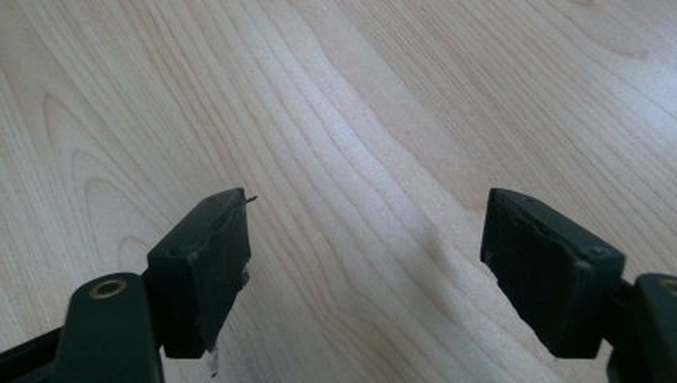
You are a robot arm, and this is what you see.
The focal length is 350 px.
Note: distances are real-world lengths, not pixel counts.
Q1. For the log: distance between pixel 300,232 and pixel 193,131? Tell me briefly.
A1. The straight-line distance between pixel 300,232 and pixel 193,131 is 6.2 cm.

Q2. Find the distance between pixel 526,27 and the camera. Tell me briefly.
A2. The z-distance from the camera to pixel 526,27 is 15.8 cm.

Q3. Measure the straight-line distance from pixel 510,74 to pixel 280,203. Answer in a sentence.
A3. Pixel 280,203 lies at a distance from pixel 510,74 of about 11.5 cm.

